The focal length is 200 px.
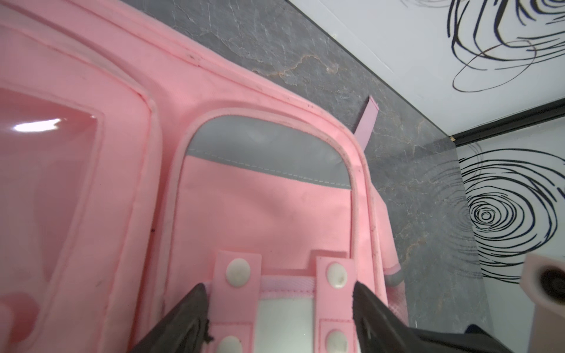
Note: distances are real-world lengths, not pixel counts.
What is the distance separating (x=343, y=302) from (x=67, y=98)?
0.17 m

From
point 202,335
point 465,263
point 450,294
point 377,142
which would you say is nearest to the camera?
point 202,335

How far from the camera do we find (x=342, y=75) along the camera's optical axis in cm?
30.8

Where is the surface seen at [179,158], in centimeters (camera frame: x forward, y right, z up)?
(10.9, -5.6, 1.1)

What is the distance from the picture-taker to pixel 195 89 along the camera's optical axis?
12.7 centimetres

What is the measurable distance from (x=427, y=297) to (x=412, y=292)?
45 millimetres

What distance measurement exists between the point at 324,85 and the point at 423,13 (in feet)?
0.69

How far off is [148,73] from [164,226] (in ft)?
0.27

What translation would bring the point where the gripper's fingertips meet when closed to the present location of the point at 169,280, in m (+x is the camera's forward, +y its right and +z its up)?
(0.001, -0.053, 0.005)

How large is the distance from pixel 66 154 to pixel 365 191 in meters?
0.18

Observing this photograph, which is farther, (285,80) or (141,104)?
(285,80)

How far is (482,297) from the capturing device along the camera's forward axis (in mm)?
441

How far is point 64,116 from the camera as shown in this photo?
0.09 metres

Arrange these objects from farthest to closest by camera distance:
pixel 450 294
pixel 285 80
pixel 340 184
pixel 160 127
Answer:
pixel 450 294
pixel 285 80
pixel 340 184
pixel 160 127

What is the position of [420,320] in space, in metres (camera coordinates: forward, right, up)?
(0.288, 0.205, -0.192)

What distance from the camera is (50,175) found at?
3.25 inches

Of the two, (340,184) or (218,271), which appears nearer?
(218,271)

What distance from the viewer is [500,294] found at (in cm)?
47.9

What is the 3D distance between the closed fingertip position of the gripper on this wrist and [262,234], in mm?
35

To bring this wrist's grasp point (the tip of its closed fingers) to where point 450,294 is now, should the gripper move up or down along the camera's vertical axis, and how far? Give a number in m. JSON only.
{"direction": "down", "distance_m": 0.142}

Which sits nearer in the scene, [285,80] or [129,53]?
[129,53]

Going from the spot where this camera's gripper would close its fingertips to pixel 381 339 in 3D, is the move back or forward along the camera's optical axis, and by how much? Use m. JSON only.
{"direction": "back", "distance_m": 0.026}

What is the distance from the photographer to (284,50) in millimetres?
247

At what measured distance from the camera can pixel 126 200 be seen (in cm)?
9.3

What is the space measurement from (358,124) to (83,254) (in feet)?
1.04

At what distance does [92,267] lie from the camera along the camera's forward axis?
8.1 cm

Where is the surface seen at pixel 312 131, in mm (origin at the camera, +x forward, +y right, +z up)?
(153, 25, 35)
